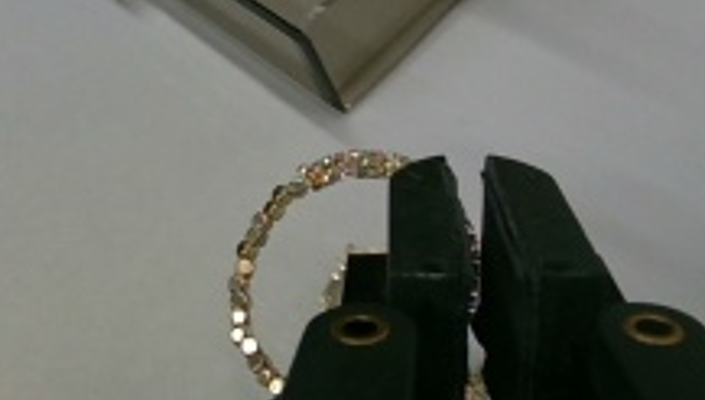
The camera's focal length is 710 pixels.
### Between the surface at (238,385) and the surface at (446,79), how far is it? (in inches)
4 in

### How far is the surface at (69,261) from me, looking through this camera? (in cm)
19 cm

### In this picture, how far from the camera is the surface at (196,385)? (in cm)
16 cm

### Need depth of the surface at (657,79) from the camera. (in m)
0.17 m

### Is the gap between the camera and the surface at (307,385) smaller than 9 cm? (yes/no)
Yes

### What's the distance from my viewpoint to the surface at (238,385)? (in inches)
6 in

